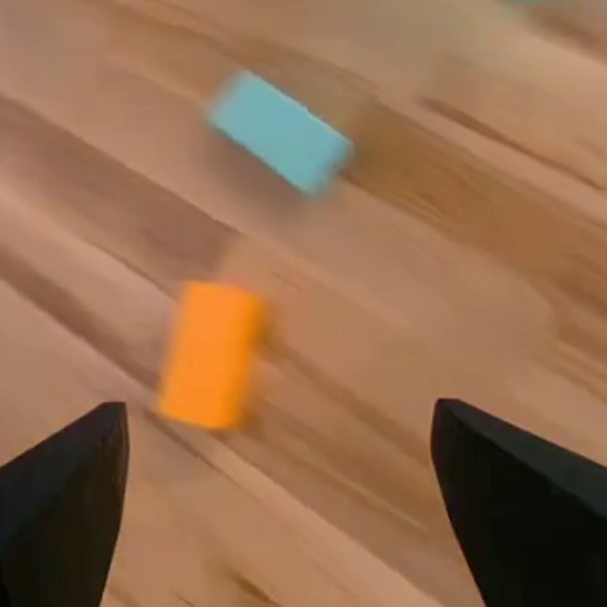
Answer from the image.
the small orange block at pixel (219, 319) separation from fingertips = 15.8 centimeters
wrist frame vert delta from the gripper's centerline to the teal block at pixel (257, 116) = Up 4.4 centimeters
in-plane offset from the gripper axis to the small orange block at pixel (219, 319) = Left 1.5 centimeters, down 3.8 centimeters
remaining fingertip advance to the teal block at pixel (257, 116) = 20.1 centimeters
